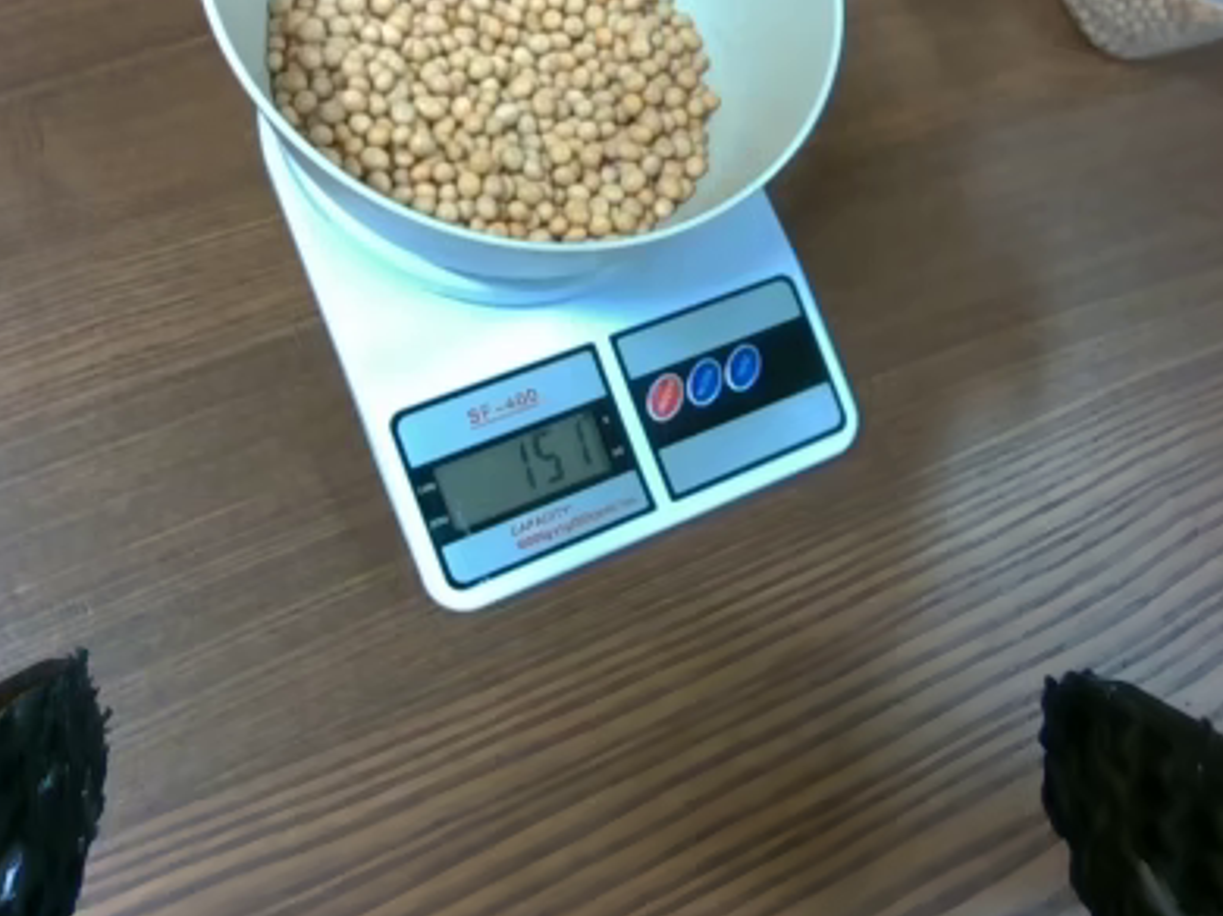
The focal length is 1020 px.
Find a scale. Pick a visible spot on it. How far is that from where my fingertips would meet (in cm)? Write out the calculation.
Where the fingertips would meet: pixel (590, 723), depth ≈ 9.5 cm
Scale: pixel (584, 406), depth ≈ 31.6 cm
Ahead = object depth - fingertip depth = 31.6 - 9.5 = 22.1 cm
Right of the fingertips ≈ -0.4 cm
Down from the fingertips ≈ -2.0 cm
Total distance = sqrt(ahead^2 + right^2 + down^2) = sqrt(22.1^2 + (-0.4)^2 + (-2.0)^2) = 22.2 cm
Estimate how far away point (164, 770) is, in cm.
28.1
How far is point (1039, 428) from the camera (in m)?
0.372
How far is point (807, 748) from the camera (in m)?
0.321
